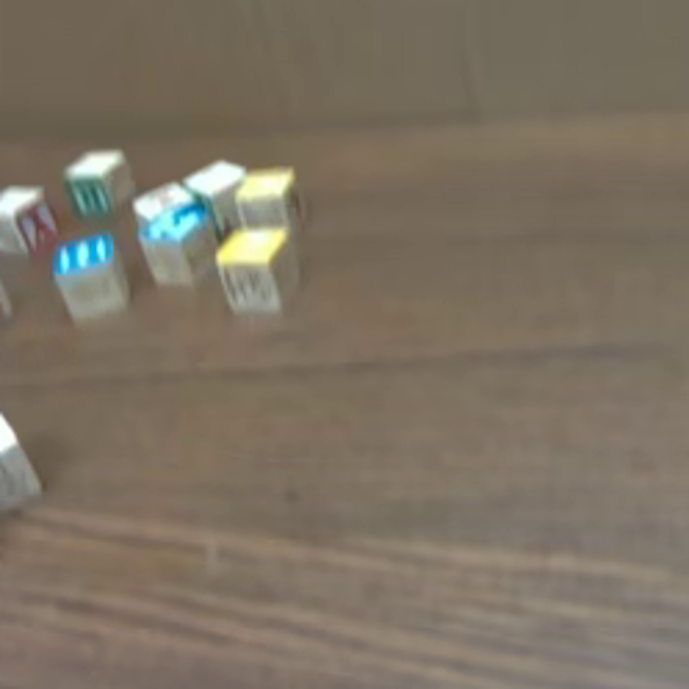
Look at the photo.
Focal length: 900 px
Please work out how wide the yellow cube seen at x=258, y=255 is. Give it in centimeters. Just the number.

3.9

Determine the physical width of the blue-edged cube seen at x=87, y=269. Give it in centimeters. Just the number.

3.5

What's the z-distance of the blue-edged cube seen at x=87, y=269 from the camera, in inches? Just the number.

18.7

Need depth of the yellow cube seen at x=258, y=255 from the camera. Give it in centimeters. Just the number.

45.2

